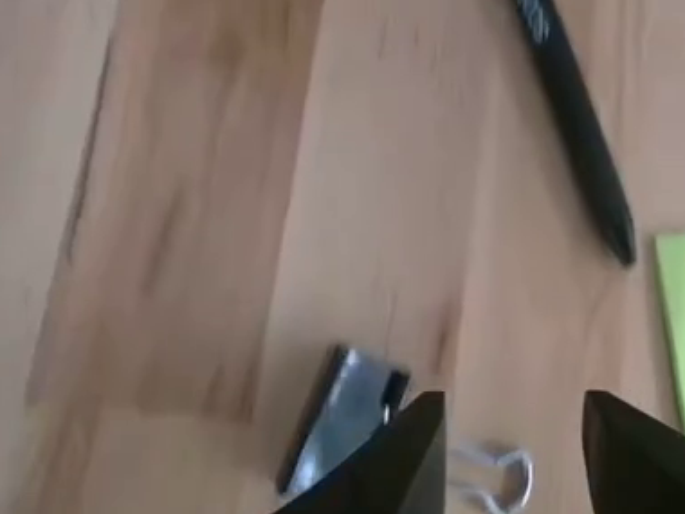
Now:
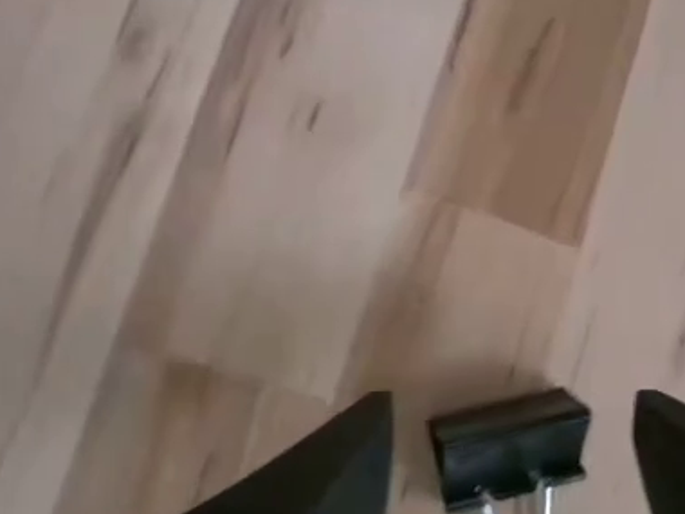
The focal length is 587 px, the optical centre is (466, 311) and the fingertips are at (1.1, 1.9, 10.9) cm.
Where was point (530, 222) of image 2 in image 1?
[185, 406]
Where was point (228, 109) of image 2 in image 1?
out of view
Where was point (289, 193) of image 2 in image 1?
out of view
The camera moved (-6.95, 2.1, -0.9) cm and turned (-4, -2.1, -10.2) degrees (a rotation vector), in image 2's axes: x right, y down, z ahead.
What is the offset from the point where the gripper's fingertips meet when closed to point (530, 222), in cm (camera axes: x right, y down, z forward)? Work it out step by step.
Same point in image 1: (185, 406)
Lens distortion: small
With the camera's turn undone = (185, 406) rotated by (4, 2.1, 10.2) degrees = (204, 315)
Shift in x = 204 - 530 = -326 px
Pixels from centre = 204 - 466 = -262 px
Depth = (focal length · move right - pixels from centre · move ahead) / shift = (587 · (-6.95) - (-262) · (-0.9)) / (-326) = (-4079.65 - 235.8) / (-326) = -4315.45 / (-326) = 13.2 cm
Right of the camera = (x - centre x) · depth / focal length = (530 - 466) · 13.2 / 587 = 1.4 cm
Down from the camera = (y - centre y) · depth / focal length = (222 - 311) · 13.2 / 587 = -2.0 cm
Offset = (right, down, depth) - fingertips = (1.4, -2.0, 13.2) - (1.1, 1.9, 10.9) = (0.3, -3.9, 2.3) cm
Between the fingers? no
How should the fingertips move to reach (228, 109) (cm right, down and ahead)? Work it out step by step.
Same point in image 1: out of view, so can't triangulate
Depth by eye ≈ 11.7 cm
Right of the camera = (x - centre x) · depth / focal length = (228 - 466) · 11.7 / 587 = -4.7 cm
Down from the camera = (y - centre y) · depth / focal length = (109 - 311) · 11.7 / 587 = -4.0 cm
Offset = (right, down, depth) - fingertips = (-4.7, -4.0, 11.7) - (1.1, 1.9, 10.9) = (-5.8, -5.9, 0.8) cm
Between the fingers? no
